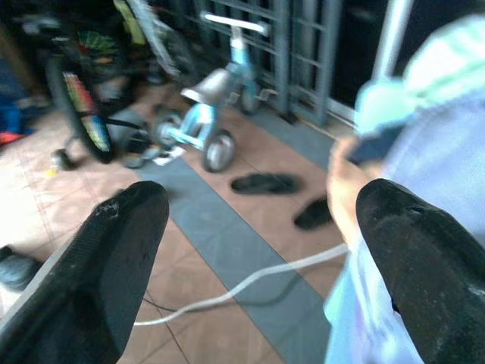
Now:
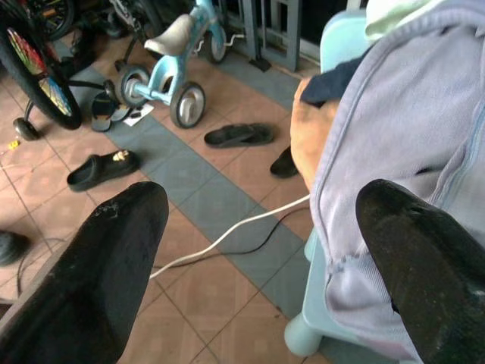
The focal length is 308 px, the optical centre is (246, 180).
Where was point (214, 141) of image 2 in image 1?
[239, 187]
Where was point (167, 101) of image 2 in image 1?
[197, 146]
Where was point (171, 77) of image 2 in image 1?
[202, 124]
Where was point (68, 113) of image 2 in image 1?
[103, 148]
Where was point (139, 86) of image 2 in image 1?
[171, 129]
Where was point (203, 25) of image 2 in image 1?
[237, 79]
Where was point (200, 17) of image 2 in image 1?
[235, 71]
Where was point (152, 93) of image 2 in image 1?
[183, 136]
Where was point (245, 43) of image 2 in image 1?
[277, 99]
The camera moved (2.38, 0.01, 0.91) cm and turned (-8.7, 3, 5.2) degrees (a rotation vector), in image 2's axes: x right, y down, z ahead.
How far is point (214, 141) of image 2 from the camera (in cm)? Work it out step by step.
Match in image 1: (239, 187)
Lens distortion: small
With the camera's turn undone = (239, 187) rotated by (8.7, -3, -5.2) degrees = (221, 141)
Parallax in x = 221 - 214 = 7 px, too small to triangulate
Depth ≈ 106.7 cm
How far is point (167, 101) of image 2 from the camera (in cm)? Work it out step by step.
Match in image 1: (197, 146)
Lens distortion: small
With the camera's turn undone = (197, 146) rotated by (8.7, -3, -5.2) degrees = (174, 103)
Parallax in x = 174 - 167 = 7 px, too small to triangulate
Depth ≈ 111.9 cm
